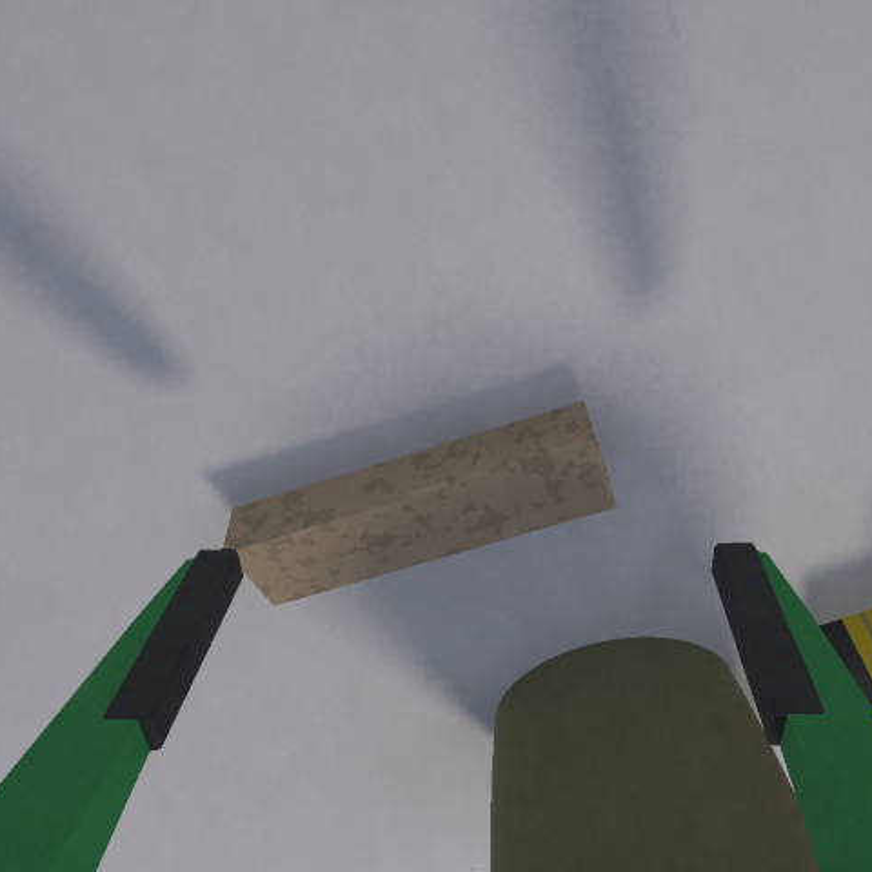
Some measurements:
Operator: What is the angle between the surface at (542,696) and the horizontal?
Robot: ~82 deg
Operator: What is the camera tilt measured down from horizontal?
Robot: ~50 deg
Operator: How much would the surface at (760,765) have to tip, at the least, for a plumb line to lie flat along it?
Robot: ~5 deg
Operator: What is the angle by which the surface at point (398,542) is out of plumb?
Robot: ~90 deg
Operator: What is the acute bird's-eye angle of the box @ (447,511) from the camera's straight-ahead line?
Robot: ~71 deg
